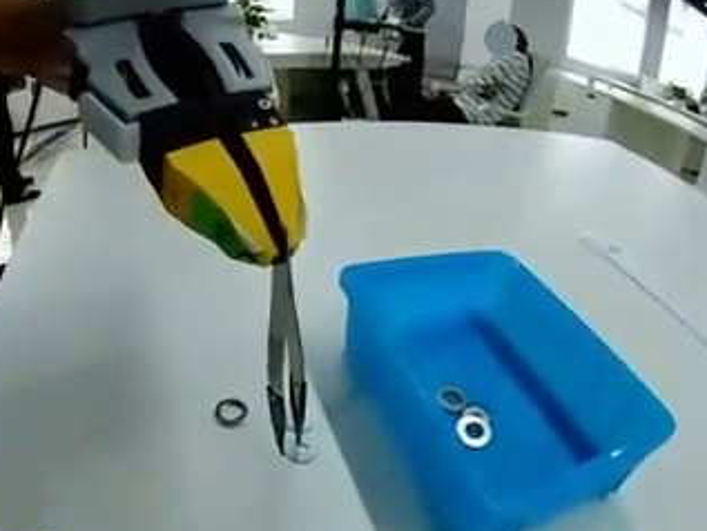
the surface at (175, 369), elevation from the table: 0.0 centimeters.
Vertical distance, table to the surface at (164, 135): 15.0 centimeters.
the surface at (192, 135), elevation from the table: 14.9 centimeters.
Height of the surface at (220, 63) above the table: 17.0 centimeters.
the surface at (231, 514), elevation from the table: 0.0 centimeters.
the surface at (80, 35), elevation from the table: 19.0 centimeters.
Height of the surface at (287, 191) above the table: 13.0 centimeters.
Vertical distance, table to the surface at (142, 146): 14.6 centimeters.
